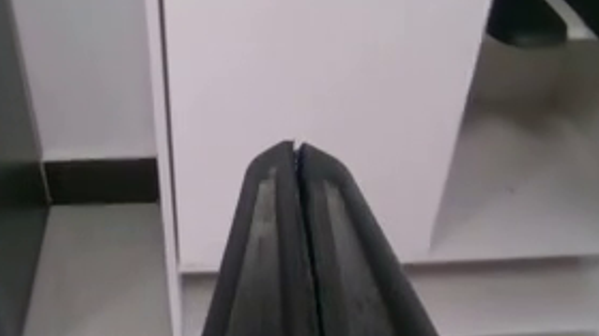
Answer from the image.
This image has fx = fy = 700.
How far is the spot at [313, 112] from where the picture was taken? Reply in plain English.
23.1 in.
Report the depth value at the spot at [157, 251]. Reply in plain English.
35.3 in, roughly.
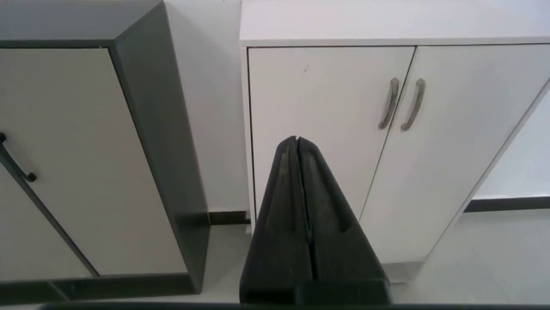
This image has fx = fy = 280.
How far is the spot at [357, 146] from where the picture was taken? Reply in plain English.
20.8 in.
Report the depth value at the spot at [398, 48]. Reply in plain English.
16.1 in, roughly.
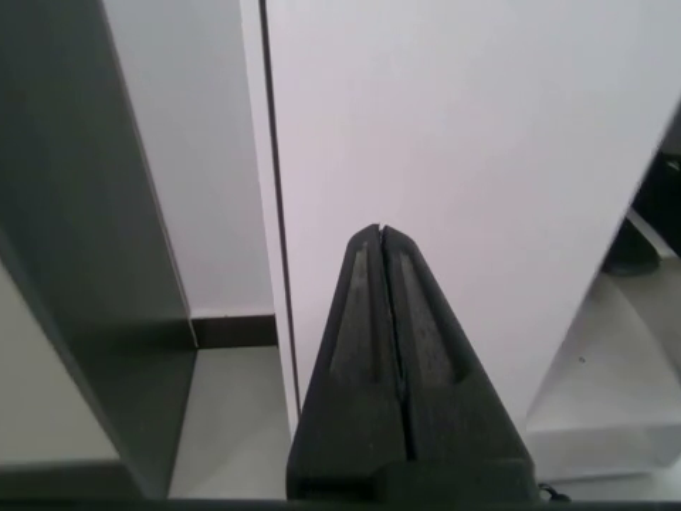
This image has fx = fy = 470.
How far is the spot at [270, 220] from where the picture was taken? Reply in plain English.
12.2 in.
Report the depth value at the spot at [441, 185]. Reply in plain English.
12.0 in, roughly.
